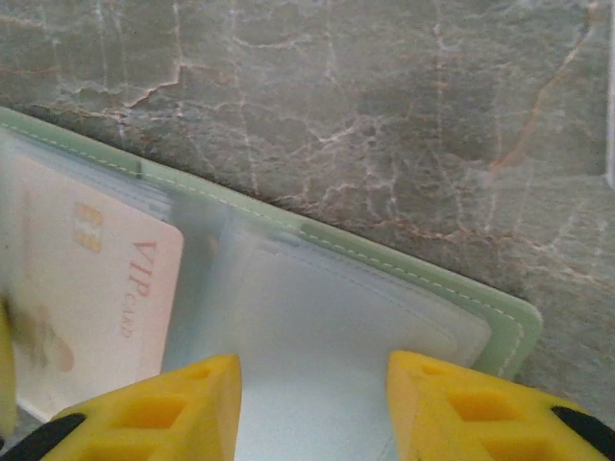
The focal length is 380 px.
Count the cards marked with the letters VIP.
one
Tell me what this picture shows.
A green-edged card holder with clear sleeves and a pale pink VIP card lies on a grey veined surface, with yellow gripper fingers at the bottom of the view.
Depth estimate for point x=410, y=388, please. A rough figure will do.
Around 74 millimeters
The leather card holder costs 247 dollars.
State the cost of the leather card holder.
247 dollars
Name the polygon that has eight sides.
octagon
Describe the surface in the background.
grey stone-like surface with pale veins
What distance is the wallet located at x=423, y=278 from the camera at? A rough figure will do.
Around 89 millimeters
